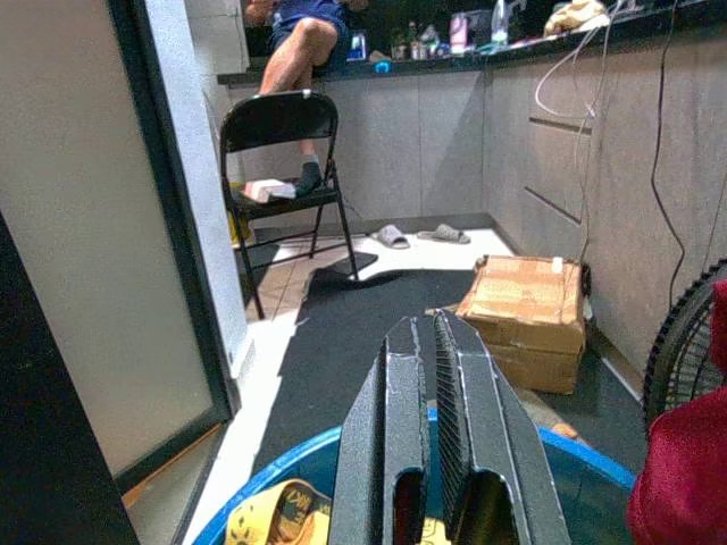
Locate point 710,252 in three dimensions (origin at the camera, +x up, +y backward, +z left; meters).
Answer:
(0.039, -0.828, -0.610)

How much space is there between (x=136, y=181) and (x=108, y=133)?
96 millimetres

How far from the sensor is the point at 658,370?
1.430ft

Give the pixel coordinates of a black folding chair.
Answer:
[284,170]

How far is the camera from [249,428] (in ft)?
3.619

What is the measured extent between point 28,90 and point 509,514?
903 mm

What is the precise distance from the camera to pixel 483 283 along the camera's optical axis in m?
1.283

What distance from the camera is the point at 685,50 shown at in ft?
2.823

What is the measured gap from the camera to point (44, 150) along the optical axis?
741 mm

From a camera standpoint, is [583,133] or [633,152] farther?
[583,133]

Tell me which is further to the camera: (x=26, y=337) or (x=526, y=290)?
(x=526, y=290)

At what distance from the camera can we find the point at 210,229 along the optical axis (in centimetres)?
108.9

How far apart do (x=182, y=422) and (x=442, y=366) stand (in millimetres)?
1080

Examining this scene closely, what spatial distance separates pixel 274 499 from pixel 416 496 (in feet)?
0.734

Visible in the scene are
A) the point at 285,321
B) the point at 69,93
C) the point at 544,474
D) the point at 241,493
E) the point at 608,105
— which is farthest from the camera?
the point at 285,321

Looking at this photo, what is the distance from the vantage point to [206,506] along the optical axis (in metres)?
0.908

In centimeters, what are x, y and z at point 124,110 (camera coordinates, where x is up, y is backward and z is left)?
(29.9, -84.5, 44.6)

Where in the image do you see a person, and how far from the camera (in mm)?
(300, 34), 1667 mm

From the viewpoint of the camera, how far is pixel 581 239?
1.350m
